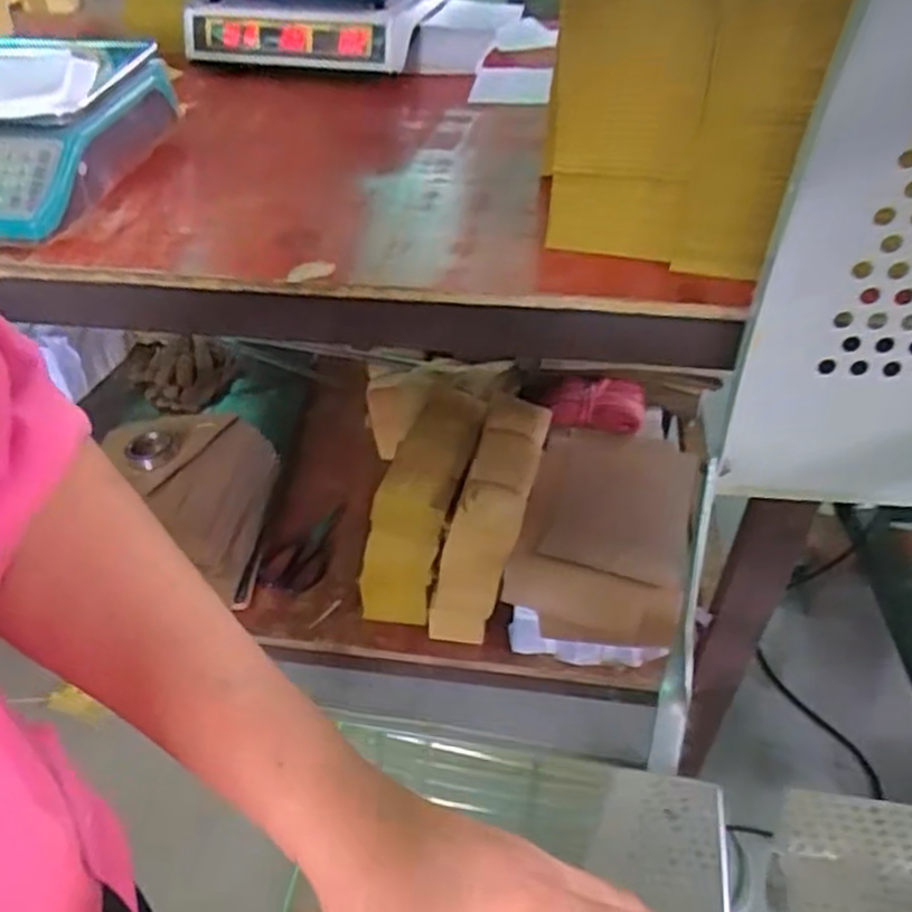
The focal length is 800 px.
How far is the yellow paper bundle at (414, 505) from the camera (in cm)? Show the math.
Edge pixels: (449, 382), (380, 624)
True span ≈ 35.4 cm
Span in pixels = √((449 − 380)² + (624 − 382)²) = 252 px
Depth = focal length × true span / span in pixels = 800 × 35.4 / 252 = 112.4 cm
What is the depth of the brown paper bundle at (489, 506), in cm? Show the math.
Edge pixels: (525, 401), (445, 643)
True span ≈ 34.4 cm
Span in pixels = √((525 − 445)² + (643 − 401)²) = 255 px
Depth = focal length × true span / span in pixels = 800 × 34.4 / 255 = 107.9 cm
